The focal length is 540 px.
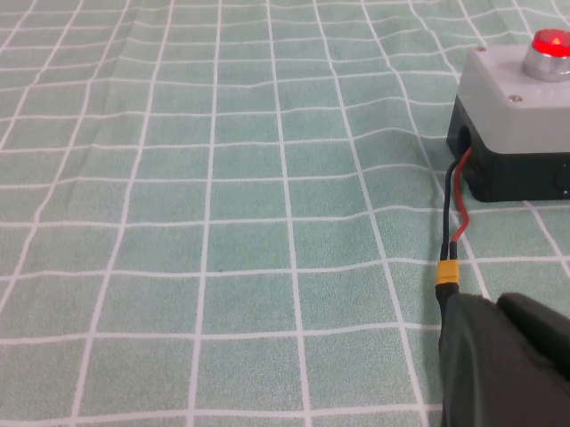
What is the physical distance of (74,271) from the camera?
301mm

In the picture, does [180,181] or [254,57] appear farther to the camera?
[254,57]

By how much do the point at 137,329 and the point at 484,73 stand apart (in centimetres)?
22.7

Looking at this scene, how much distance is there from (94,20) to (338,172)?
1.151 ft

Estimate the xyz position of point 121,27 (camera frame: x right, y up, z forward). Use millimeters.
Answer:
(-162, 188, 534)

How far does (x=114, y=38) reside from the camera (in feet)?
1.692

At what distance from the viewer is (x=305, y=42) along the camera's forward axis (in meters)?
0.485

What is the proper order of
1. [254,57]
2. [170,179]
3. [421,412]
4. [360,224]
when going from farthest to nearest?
1. [254,57]
2. [170,179]
3. [360,224]
4. [421,412]

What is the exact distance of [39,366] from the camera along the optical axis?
257 millimetres

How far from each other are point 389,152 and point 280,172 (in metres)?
0.072

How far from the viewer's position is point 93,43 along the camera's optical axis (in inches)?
20.23

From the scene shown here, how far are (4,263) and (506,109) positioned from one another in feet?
0.929

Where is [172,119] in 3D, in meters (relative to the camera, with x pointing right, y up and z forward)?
(-0.086, 0.075, 0.408)

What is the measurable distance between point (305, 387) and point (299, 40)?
0.346 meters

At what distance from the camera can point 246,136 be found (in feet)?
1.261

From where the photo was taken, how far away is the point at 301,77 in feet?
1.446

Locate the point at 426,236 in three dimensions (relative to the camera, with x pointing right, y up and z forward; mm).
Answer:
(75, -9, 294)

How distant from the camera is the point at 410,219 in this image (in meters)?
0.305

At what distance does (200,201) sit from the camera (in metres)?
0.335

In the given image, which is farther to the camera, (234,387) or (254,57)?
(254,57)

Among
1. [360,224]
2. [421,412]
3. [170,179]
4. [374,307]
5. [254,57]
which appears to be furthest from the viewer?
[254,57]

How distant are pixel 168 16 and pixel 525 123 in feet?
1.291
